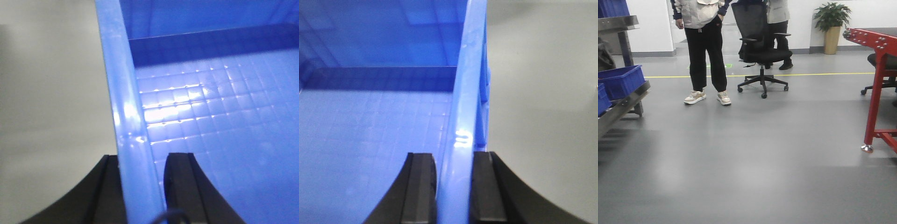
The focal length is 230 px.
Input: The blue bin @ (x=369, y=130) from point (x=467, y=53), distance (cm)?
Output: 21.0 centimeters
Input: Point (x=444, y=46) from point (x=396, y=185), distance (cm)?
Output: 26.4 centimeters
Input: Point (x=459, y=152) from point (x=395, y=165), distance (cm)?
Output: 20.2 centimeters
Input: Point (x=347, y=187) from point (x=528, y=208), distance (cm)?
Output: 27.8 centimeters
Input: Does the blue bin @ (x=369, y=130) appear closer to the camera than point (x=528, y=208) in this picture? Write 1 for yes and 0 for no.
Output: 0
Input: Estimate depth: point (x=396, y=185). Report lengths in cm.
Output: 8.9 centimeters
